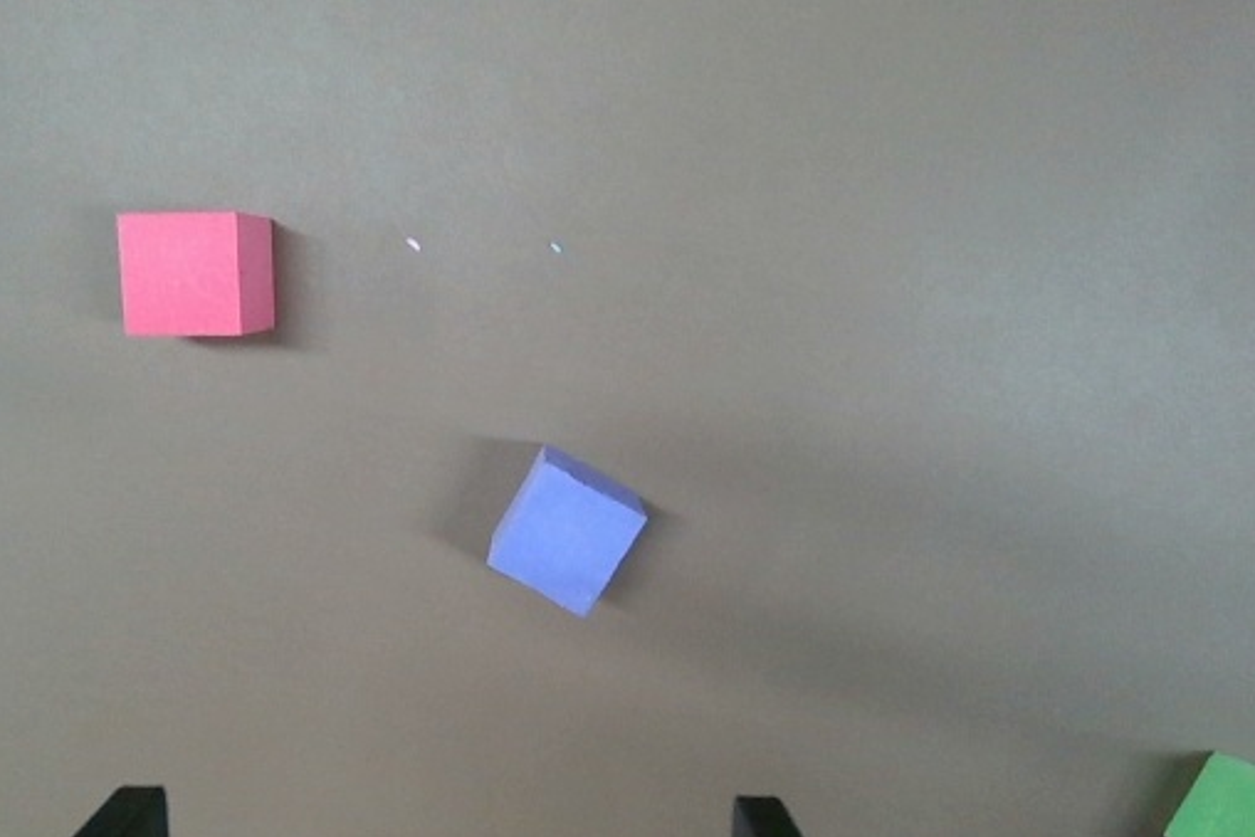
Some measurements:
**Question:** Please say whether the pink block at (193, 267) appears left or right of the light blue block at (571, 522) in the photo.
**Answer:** left

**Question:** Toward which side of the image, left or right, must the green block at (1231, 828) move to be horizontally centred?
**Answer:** left

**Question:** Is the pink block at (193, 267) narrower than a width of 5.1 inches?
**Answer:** yes

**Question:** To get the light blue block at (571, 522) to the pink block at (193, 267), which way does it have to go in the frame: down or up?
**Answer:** up

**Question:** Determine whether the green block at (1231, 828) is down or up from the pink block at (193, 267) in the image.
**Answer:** down

